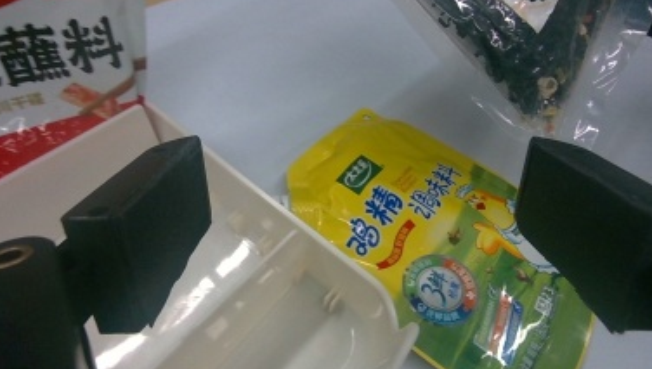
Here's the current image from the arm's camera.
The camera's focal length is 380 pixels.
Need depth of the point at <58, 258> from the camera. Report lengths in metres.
0.065 meters
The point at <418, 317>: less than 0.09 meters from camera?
no
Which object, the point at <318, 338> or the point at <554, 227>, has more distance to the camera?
the point at <318, 338>
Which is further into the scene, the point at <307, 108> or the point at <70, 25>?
the point at <307, 108>
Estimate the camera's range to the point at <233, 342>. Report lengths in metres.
0.191 meters
